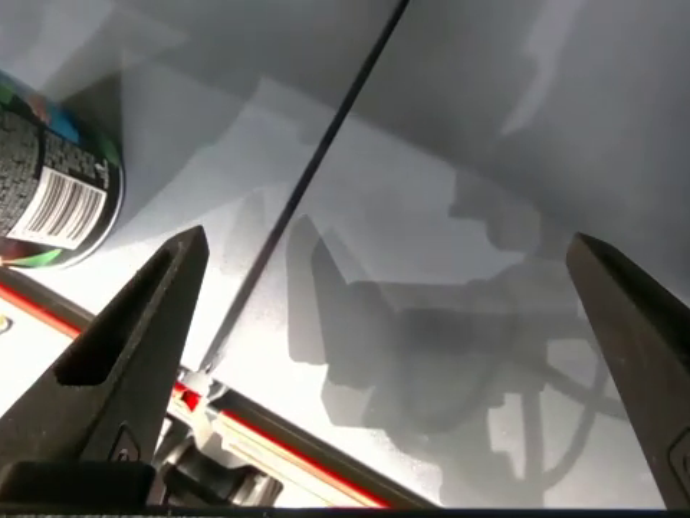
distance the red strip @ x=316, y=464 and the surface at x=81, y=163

5.5 inches.

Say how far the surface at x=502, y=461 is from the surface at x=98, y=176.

7.4 inches.

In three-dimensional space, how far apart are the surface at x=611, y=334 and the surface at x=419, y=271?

3.8 inches.

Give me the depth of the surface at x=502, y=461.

7.0 inches.

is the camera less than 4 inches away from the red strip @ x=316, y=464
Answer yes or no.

No.

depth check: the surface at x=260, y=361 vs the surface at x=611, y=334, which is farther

The surface at x=260, y=361.

